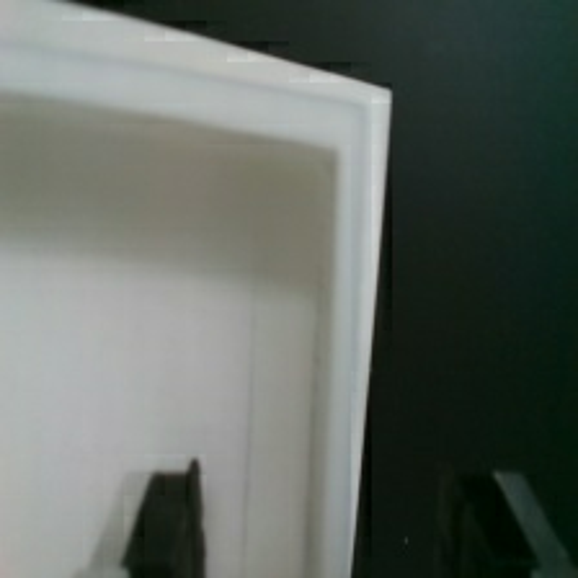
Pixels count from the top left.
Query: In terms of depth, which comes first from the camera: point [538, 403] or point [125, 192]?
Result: Point [125, 192] is closer.
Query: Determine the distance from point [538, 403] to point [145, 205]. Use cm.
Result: It comes to 18.2 centimeters.
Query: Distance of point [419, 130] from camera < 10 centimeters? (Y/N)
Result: N
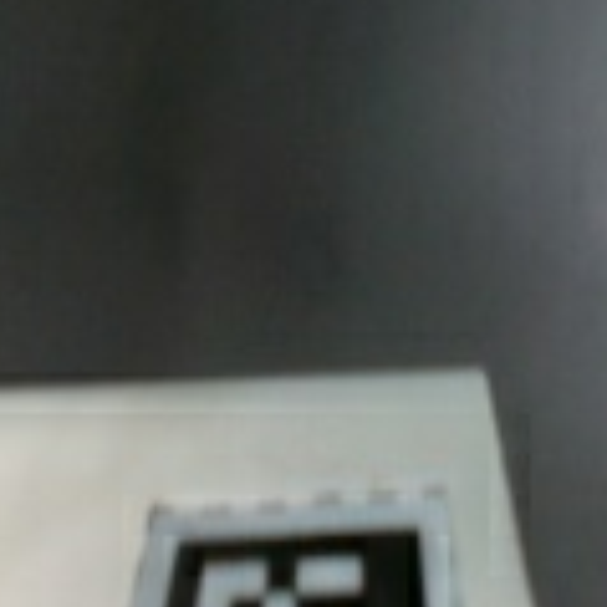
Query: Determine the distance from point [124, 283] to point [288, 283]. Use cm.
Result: It comes to 2.7 centimeters.
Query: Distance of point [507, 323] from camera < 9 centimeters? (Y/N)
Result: N
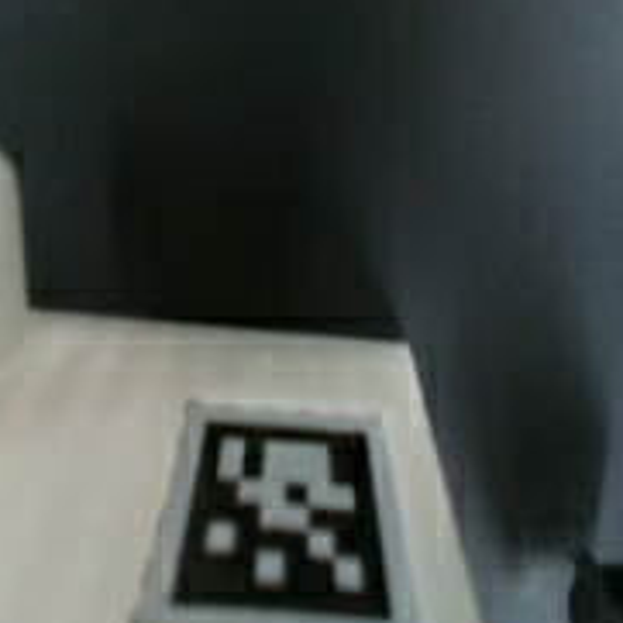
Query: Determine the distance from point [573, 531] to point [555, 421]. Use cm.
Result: It comes to 1.2 centimeters.
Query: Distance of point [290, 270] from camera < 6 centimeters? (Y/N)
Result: N
